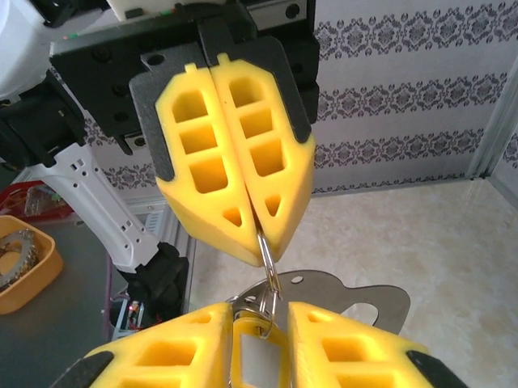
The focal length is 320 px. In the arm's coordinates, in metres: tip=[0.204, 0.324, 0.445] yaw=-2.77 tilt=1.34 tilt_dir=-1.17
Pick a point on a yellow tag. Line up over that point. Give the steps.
Yellow tag: pixel (261, 360)
Going straight down, the gripper lands at: (264, 339)
Offset right in the image ≈ -0.001 m
Offset up in the image ≈ -0.004 m
Image right, in the arm's axes = (cos(yaw), sin(yaw)) = (cos(-2.77), sin(-2.77)) = (-0.932, -0.363)
Image up, in the arm's axes = (-sin(yaw), cos(yaw)) = (0.363, -0.932)
Move = offset right × image right + offset up × image up = -0.001 × (-0.932, -0.363) + (-0.004) × (0.363, -0.932) = (-0.001, 0.004) m
Target = tip + move = (0.204, 0.324) + (-0.001, 0.004) = (0.203, 0.328) m
Length of the move = √((-0.001)² + 0.004²) = 0.004 m
Already lined up (within 0.02 m)? 0.004 < 0.02, so yes
